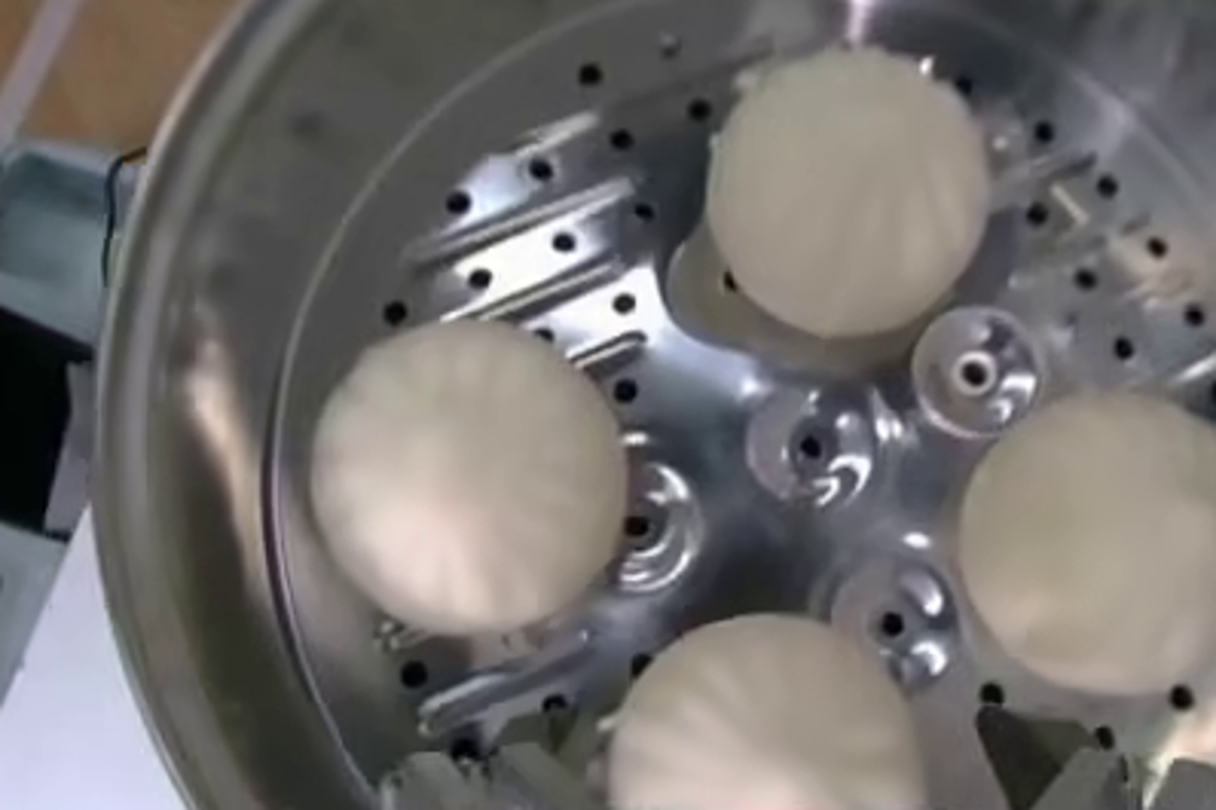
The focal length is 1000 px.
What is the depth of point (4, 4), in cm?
124.0
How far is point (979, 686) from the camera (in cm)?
26.5
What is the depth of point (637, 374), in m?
0.275
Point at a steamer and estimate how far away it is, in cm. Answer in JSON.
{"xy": [184, 319], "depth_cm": 21.2}
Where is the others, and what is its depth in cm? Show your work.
Position in the image: (850, 184)
Endpoints: (793, 324), (901, 54)
Size in pixels = √((901 − 793)² + (324 − 54)²) = 291 px
Actual size ≈ 7.3 cm
Depth = focal length × actual size / size in pixels = 1000 × 7.3 / 291 = 25.1 cm
